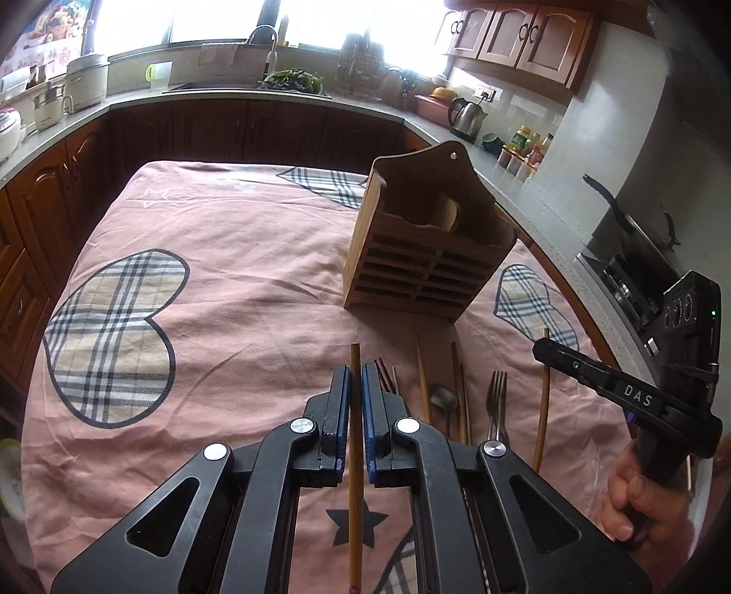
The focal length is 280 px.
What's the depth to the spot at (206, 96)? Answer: 0.839 metres
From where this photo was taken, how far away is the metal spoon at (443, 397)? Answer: 0.250 metres
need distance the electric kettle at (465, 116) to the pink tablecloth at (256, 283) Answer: 1.481 metres
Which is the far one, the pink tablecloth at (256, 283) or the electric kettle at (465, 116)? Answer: the electric kettle
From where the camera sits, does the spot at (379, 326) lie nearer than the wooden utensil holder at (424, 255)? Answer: no
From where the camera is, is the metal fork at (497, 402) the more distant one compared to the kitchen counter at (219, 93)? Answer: no
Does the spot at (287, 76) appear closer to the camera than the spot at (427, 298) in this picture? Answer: no
